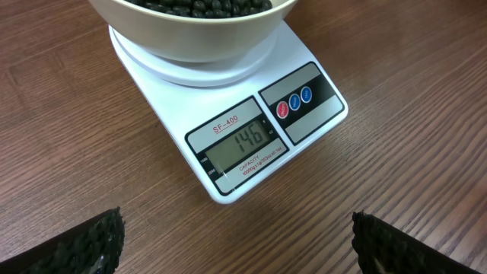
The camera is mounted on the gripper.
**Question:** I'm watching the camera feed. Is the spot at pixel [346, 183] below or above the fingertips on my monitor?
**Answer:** above

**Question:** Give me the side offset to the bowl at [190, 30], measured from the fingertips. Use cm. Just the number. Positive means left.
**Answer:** +2.8

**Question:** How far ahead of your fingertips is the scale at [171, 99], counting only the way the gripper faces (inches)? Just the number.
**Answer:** 4.6

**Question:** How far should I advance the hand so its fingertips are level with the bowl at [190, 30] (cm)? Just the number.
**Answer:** 7.1

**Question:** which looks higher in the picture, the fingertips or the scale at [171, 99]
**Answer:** the scale at [171, 99]

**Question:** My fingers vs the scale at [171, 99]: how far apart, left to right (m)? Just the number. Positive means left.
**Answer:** +0.057

